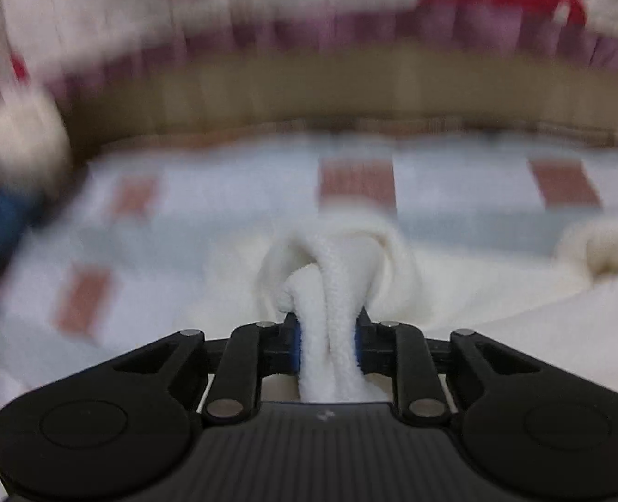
Input: From where this photo was taken, how far away is the point at x=283, y=33?
A. 1.078 meters
B. 0.273 meters
C. 0.137 meters
D. 0.542 meters
Output: B
Input: Compared with the point at x=93, y=279, is the point at x=241, y=407 farther from the camera?
A. Yes
B. No
Output: B
Input: the depth at the point at x=578, y=27?
A. 0.097 meters
B. 0.188 meters
C. 0.366 meters
D. 0.050 meters
Output: B
Input: So how far is the point at x=93, y=279 from the point at x=424, y=244?
A. 0.737 meters
B. 0.472 meters
C. 0.303 meters
Output: C
